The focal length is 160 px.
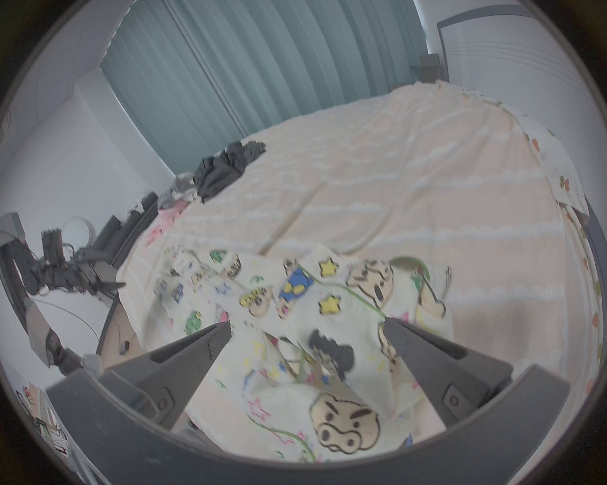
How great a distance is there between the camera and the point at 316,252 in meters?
0.194

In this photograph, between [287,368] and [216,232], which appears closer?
[287,368]

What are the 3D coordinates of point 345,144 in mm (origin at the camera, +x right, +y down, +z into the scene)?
(113, -262, 389)

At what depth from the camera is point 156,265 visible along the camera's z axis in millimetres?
451

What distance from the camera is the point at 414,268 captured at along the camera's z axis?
126 millimetres

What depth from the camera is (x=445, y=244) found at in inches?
6.03

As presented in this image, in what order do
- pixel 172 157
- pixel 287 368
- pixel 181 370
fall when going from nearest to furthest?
pixel 181 370, pixel 287 368, pixel 172 157

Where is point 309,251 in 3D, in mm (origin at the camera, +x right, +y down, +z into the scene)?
(9, 12, 236)

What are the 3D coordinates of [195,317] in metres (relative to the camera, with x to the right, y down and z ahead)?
(-0.180, 0.125, 0.229)

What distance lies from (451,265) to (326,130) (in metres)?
0.636

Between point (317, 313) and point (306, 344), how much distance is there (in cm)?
2.9

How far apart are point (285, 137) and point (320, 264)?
0.762 m

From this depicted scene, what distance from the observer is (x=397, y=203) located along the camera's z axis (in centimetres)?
20.4

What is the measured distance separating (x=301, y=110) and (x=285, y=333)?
1.608 metres

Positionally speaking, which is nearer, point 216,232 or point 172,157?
point 216,232

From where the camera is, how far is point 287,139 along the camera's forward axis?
0.670 metres

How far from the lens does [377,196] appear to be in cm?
24.1

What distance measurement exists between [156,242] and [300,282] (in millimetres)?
776

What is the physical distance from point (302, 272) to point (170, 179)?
2.918m

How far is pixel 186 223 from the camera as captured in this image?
21.02 inches

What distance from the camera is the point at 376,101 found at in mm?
631

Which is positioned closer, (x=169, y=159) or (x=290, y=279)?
(x=290, y=279)

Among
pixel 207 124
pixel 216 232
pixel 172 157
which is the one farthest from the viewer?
pixel 172 157
